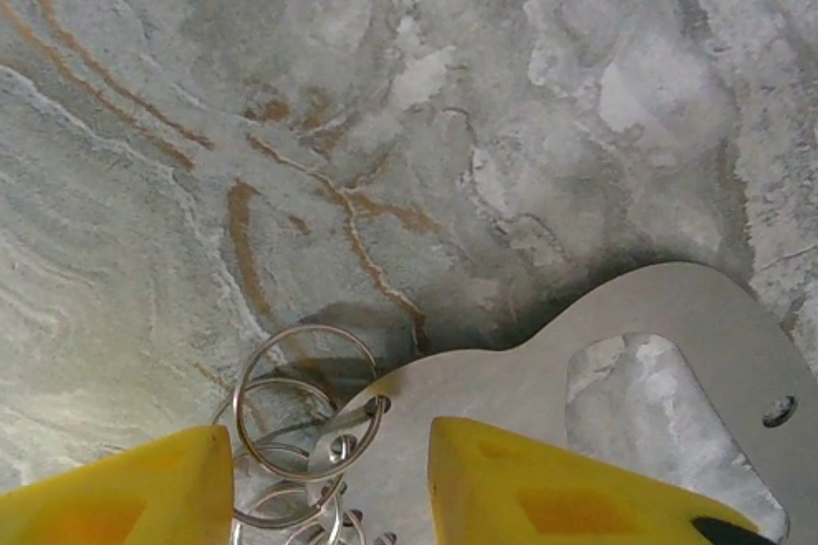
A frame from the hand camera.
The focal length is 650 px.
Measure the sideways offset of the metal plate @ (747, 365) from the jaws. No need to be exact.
Right 8 cm

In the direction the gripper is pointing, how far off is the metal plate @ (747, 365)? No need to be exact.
3 cm

